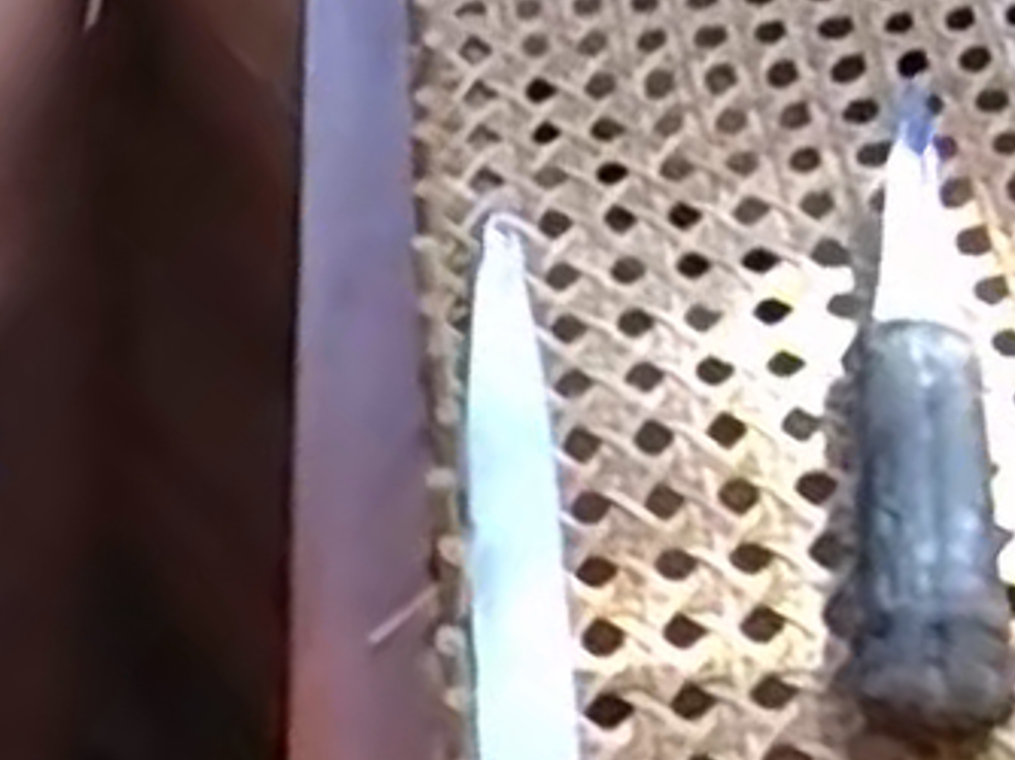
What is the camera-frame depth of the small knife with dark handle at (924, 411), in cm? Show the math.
Opposite edges: (928, 92), (928, 735)
Physical size parallel to the image plane ≈ 12.5 cm
Size in pixels = 735 - 92 = 643 px
Focal length ≈ 2010 px
Distance = focal length · physical size / size in pixels = 2010 · 12.5 / 643 = 39.1 cm
